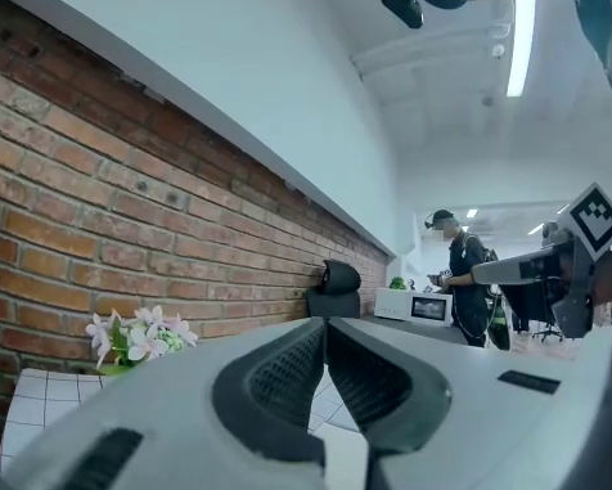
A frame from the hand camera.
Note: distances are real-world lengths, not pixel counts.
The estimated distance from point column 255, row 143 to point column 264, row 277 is nineteen inches.
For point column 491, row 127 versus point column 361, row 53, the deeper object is point column 491, row 127.
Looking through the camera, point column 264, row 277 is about thirty inches away.
